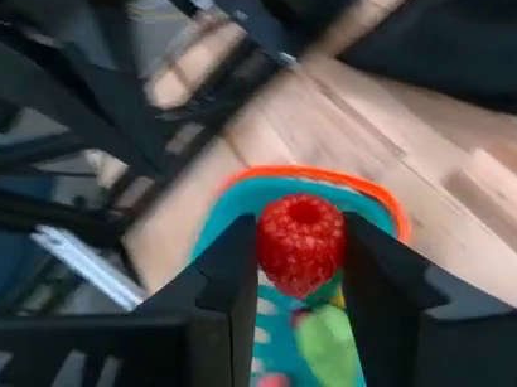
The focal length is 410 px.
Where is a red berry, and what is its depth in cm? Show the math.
Pixel: (299, 242)
Opposite edges: (302, 194), (302, 298)
Span in the image = 298 - 194 = 104 px
True span ≈ 2.6 cm
Depth = focal length * true span / span in the image = 410 * 2.6 / 104 = 10.2 cm
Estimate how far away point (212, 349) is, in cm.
5.2
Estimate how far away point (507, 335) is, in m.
0.04
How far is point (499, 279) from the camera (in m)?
0.30
